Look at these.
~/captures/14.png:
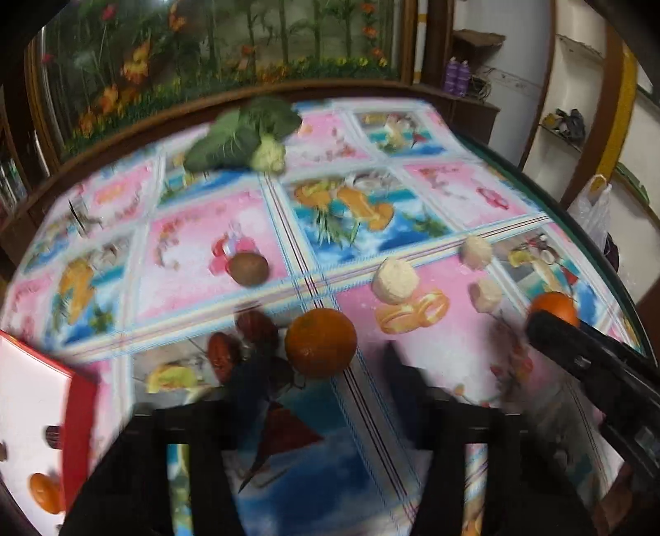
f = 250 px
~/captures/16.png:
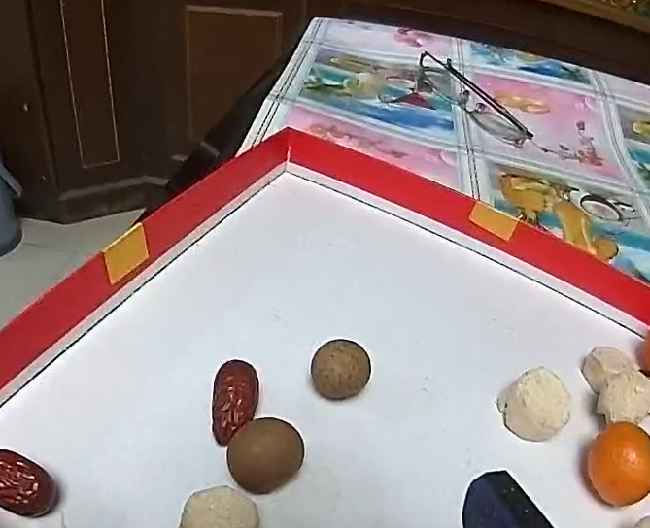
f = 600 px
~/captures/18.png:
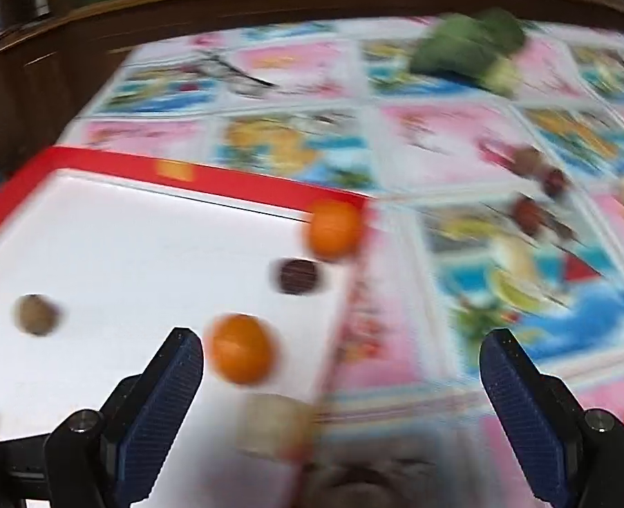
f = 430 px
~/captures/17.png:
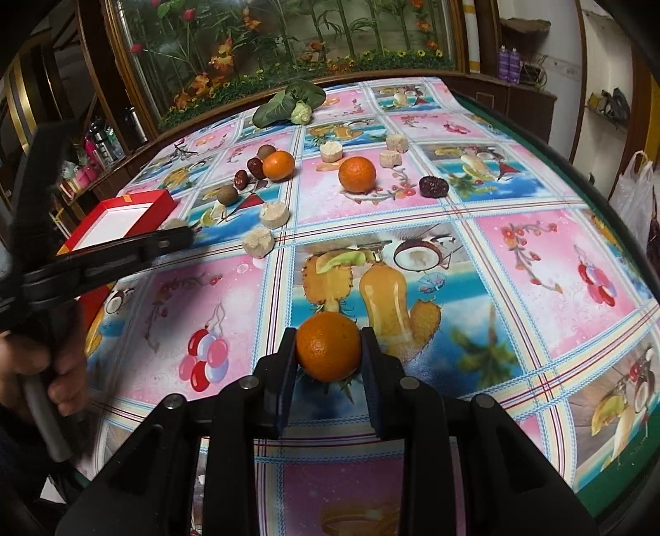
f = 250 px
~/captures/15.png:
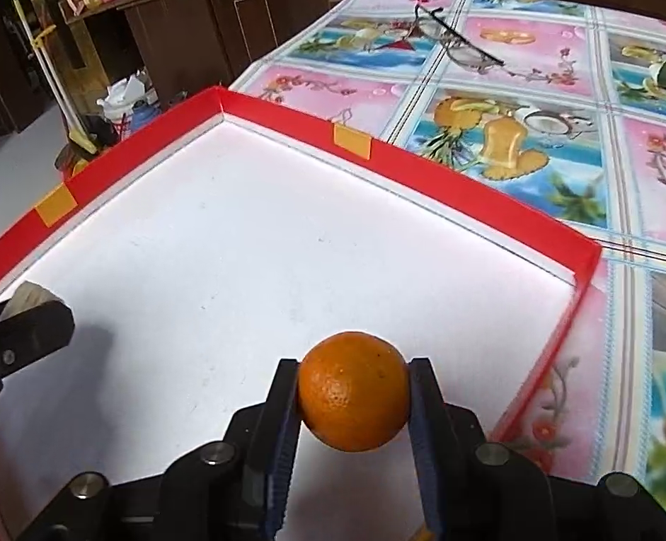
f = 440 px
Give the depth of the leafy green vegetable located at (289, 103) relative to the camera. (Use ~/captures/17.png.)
About 362 millimetres.
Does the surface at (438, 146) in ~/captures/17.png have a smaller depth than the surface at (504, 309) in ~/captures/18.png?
Nope.
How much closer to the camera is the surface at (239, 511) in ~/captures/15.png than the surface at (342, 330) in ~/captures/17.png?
33 millimetres.
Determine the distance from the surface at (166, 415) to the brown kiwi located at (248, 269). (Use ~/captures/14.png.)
About 97 millimetres.
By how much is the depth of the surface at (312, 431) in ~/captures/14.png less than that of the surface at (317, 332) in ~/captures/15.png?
60 millimetres.
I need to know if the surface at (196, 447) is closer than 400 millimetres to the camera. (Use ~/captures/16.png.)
Yep.
